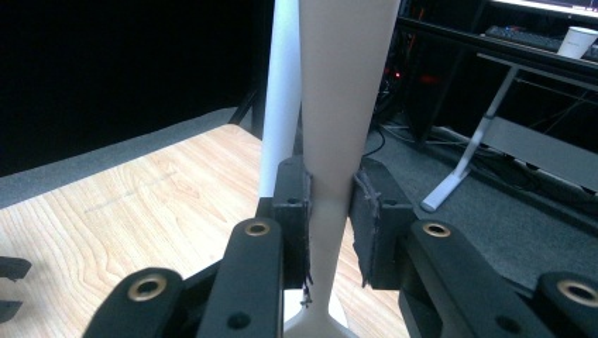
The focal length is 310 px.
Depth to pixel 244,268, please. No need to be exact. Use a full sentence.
Pixel 244,268 is at a depth of 2 in.
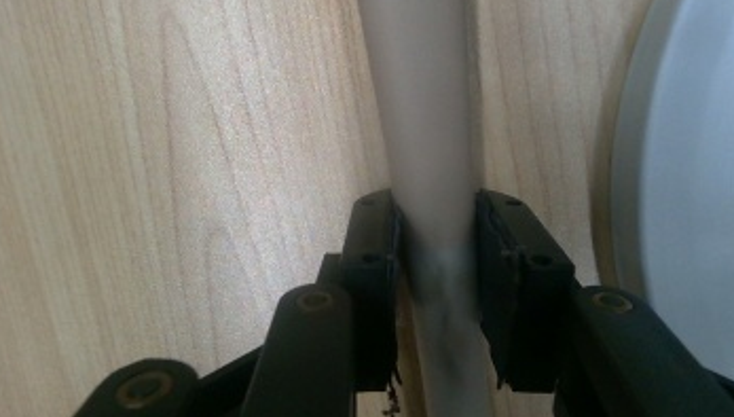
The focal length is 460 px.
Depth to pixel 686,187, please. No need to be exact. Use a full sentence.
Pixel 686,187 is at a depth of 4 in.
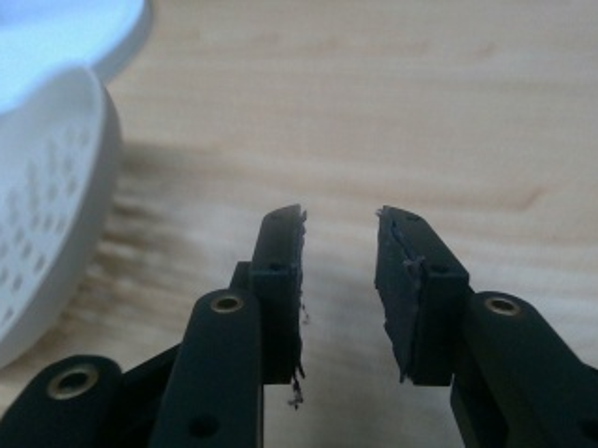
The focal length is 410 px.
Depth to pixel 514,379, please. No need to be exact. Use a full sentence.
Pixel 514,379 is at a depth of 2 in.
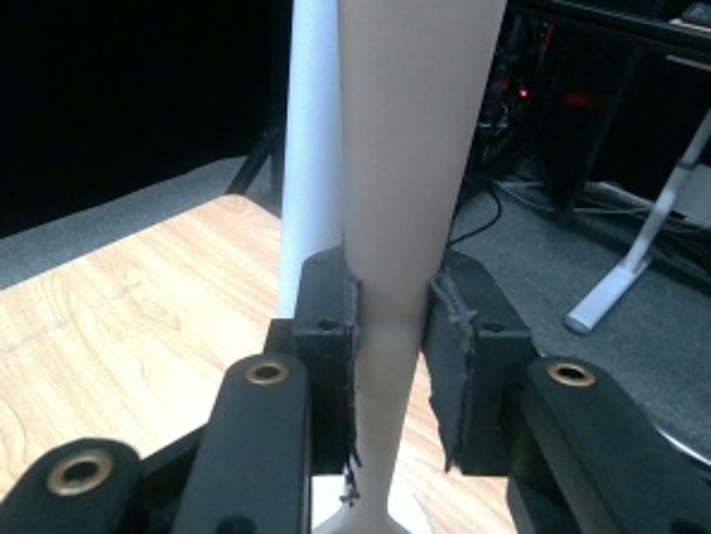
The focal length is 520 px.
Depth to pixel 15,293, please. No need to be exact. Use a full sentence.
Pixel 15,293 is at a depth of 20 in.
